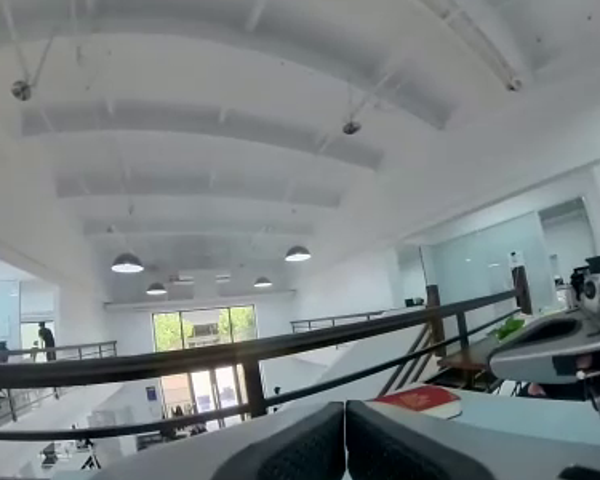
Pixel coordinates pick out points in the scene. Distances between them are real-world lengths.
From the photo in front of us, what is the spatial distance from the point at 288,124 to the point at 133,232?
3185 millimetres

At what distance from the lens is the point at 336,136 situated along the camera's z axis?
10.212 feet

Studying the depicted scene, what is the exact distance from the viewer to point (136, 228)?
3.983m

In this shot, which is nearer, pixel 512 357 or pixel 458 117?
pixel 512 357

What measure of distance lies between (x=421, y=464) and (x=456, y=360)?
142.3 centimetres

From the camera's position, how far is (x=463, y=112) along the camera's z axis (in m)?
2.530

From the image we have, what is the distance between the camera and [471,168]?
279.0cm

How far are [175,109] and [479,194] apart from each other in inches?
150.26

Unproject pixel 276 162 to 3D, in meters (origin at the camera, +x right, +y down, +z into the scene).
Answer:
(-0.347, -1.093, 3.467)

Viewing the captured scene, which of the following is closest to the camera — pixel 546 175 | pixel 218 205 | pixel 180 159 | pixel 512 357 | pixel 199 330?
pixel 512 357

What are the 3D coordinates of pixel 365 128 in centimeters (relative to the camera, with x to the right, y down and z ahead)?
(79.2, -145.7, 299.2)

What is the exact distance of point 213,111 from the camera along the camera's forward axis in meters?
2.622

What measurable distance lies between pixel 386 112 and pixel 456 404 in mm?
3100

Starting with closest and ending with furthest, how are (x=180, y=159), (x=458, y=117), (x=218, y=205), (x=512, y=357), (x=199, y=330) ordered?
(x=512, y=357)
(x=458, y=117)
(x=180, y=159)
(x=218, y=205)
(x=199, y=330)

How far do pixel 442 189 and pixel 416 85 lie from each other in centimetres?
151.8

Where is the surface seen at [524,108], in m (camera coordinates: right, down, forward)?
(2.593, -1.810, 2.107)

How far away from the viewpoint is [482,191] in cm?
271.9

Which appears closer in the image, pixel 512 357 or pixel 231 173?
pixel 512 357

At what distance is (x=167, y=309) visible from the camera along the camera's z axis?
4839 mm

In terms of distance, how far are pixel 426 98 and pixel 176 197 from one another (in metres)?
3.583

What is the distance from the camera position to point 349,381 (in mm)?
929

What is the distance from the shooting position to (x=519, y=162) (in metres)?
2.279

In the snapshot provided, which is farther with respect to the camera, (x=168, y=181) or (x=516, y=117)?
(x=168, y=181)
